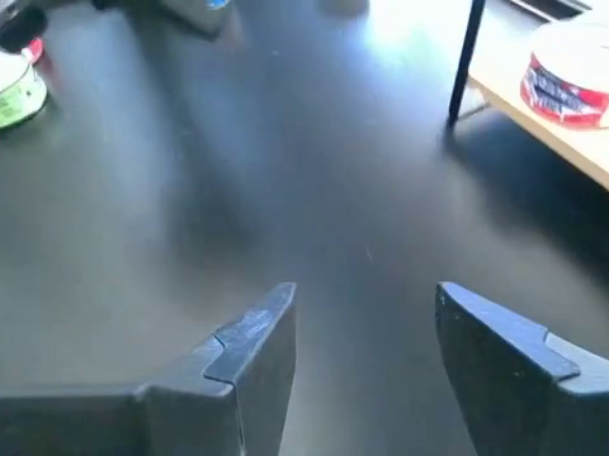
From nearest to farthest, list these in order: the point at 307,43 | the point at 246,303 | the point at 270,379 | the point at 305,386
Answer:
the point at 270,379 → the point at 305,386 → the point at 246,303 → the point at 307,43

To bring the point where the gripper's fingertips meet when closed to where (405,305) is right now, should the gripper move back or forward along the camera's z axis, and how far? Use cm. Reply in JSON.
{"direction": "forward", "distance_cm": 14.5}

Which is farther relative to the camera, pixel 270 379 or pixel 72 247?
pixel 72 247

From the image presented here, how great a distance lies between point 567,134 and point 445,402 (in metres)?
0.20

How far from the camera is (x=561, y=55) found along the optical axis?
10.51 inches

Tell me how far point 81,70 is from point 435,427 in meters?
0.46

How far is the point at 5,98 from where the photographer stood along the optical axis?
370 millimetres

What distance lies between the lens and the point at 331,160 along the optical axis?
0.33m

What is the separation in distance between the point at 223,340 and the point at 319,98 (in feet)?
1.13

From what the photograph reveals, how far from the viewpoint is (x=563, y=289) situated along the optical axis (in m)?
0.25

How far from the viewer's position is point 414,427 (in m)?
0.21

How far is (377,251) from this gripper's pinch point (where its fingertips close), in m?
0.17

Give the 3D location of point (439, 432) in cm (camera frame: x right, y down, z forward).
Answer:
(7.1, 10.7, 20.9)

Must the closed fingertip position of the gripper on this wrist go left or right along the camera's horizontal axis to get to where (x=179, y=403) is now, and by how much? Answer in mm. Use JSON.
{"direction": "left", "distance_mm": 31}

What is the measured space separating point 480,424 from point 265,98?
35.8 cm

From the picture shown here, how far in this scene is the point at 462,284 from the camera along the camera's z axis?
0.847ft

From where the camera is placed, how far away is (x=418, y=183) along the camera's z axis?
1.027 feet

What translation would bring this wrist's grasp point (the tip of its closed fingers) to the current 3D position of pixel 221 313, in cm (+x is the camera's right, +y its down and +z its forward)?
(-7.0, 3.4, 15.3)

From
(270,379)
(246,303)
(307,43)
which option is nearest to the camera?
(270,379)

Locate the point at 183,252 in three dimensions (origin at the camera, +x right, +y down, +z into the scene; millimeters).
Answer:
(-83, 17, 291)

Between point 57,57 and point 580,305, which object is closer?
point 580,305

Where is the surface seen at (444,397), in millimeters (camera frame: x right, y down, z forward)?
(77, 93, 219)

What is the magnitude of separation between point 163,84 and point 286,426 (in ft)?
1.12

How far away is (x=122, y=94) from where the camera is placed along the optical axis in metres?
0.41

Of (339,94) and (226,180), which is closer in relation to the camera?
(226,180)

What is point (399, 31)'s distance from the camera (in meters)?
0.45
